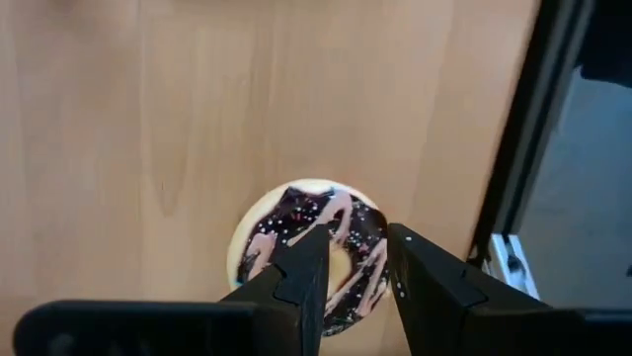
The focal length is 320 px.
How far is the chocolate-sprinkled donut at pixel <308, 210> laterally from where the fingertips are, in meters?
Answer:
left 0.015 meters
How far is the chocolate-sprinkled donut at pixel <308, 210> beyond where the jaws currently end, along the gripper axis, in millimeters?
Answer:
42 millimeters
